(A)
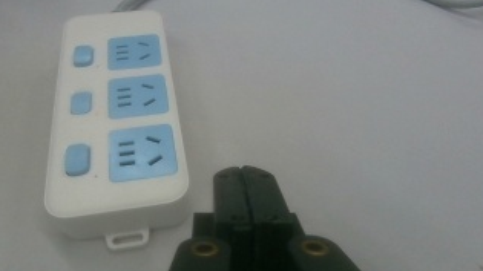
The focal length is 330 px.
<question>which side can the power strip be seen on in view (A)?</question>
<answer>left</answer>
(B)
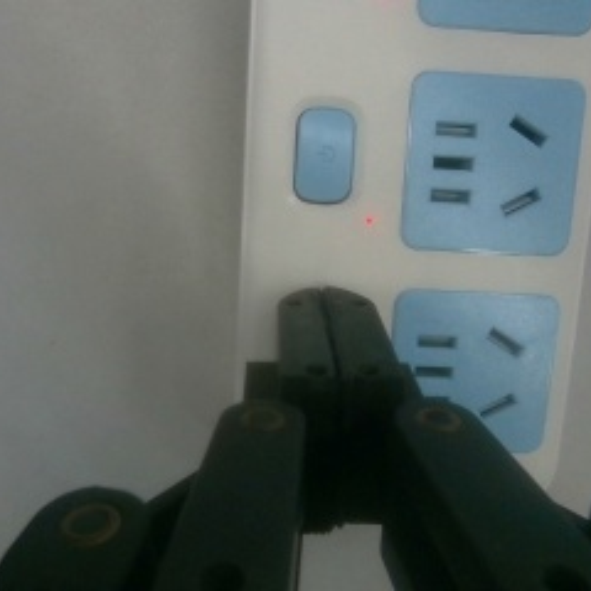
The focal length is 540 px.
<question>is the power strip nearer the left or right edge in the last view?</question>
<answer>right</answer>
